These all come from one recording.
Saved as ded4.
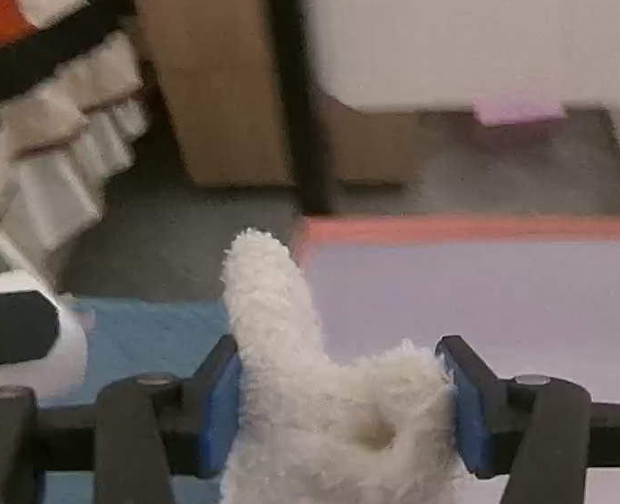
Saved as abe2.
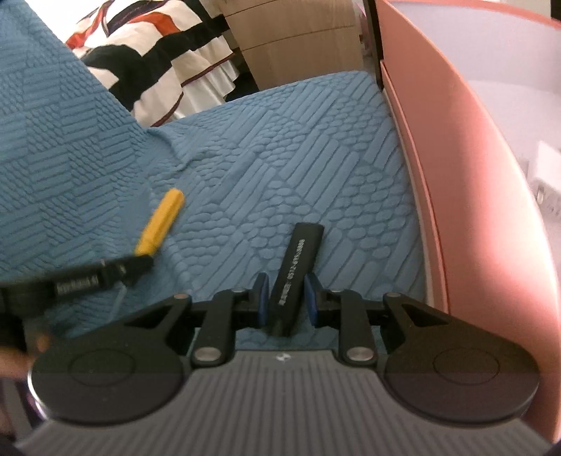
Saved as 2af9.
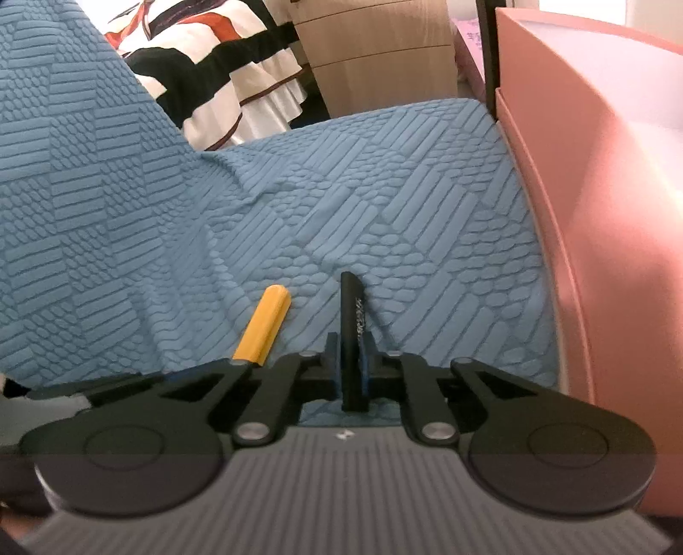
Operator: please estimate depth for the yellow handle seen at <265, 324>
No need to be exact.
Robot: 20 centimeters
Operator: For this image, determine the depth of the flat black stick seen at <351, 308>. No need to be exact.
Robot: 17 centimeters
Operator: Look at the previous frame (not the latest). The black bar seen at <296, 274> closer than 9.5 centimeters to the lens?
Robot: no
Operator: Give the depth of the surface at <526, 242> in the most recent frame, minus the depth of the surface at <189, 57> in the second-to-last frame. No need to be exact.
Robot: -36 centimeters
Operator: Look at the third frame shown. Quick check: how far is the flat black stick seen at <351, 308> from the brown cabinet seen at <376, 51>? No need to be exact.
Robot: 81 centimeters
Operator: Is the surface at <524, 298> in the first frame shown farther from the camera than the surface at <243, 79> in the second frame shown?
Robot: no
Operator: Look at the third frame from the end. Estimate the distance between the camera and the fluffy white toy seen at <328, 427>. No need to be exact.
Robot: 13 centimeters
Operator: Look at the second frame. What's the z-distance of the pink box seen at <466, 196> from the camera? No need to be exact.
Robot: 9 centimeters
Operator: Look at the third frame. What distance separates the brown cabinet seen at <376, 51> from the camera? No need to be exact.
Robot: 71 centimeters
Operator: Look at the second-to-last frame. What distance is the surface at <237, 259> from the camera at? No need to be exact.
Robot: 21 centimeters
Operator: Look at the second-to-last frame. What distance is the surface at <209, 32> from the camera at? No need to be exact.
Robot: 64 centimeters
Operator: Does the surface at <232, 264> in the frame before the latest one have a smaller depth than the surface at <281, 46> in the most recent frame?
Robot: yes
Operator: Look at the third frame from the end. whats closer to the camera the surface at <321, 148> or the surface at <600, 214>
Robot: the surface at <321, 148>
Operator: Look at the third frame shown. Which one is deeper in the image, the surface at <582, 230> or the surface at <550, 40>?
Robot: the surface at <550, 40>
